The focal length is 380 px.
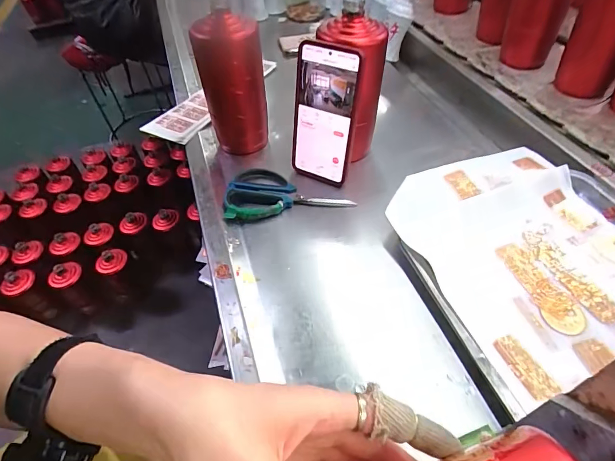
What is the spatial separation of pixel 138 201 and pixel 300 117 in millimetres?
850

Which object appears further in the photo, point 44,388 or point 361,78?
point 361,78

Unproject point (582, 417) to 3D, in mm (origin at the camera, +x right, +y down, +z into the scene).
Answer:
(158, 107, 218)

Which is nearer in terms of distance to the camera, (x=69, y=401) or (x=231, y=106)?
(x=69, y=401)

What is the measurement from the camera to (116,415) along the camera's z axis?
0.675 feet

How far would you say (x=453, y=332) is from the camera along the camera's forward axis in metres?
0.355

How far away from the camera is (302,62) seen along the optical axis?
45.7cm

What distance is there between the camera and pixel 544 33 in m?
0.618

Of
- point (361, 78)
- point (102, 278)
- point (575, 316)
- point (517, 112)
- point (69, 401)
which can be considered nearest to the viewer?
point (69, 401)

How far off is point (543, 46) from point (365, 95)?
1.320ft

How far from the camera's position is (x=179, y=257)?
1.173 m

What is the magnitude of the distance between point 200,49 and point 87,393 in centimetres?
38.7

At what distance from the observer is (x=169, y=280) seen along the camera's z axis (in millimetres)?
1185

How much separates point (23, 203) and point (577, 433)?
1.389 meters

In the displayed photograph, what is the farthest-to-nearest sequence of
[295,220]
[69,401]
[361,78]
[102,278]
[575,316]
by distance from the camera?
[102,278]
[295,220]
[361,78]
[575,316]
[69,401]

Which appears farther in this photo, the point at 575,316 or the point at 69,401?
the point at 575,316

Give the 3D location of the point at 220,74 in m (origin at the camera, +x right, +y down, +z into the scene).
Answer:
(-0.108, -0.193, 0.468)

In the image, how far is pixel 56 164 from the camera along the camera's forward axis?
1281mm

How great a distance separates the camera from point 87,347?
0.248m

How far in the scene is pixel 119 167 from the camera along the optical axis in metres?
1.259

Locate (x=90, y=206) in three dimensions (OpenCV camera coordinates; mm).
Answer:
(-666, -75, 1163)

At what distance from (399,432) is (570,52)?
639 mm

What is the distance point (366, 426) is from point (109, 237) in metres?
1.051
